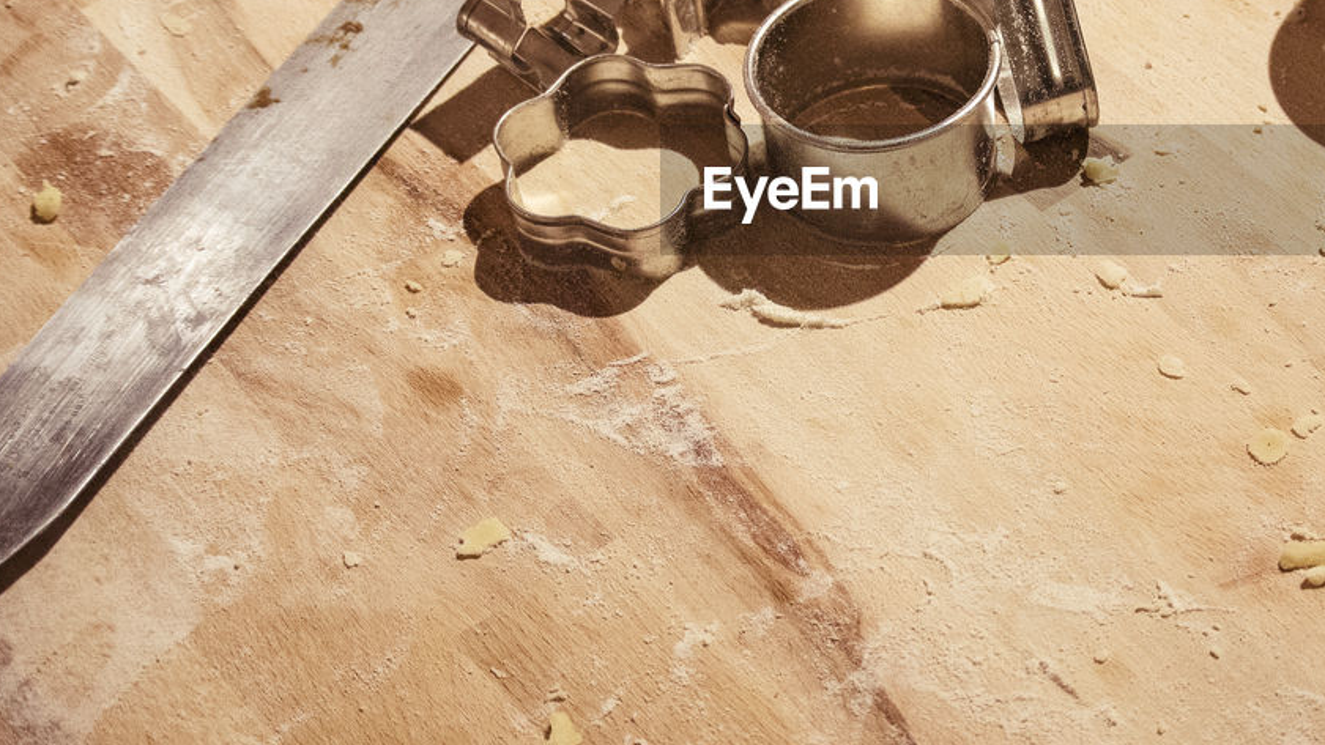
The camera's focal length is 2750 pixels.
[request] Find the true width of the flower-shaped cookie cutter at 638,101.
[reply] Around 4.9 cm.
[request] Find the true width of the dough crumb at 780,312.
[reply] Around 0.5 cm.
[request] Compute the depth of the flower-shaped cookie cutter at 638,101 in camera coordinates.
[reply] Around 59.1 cm.
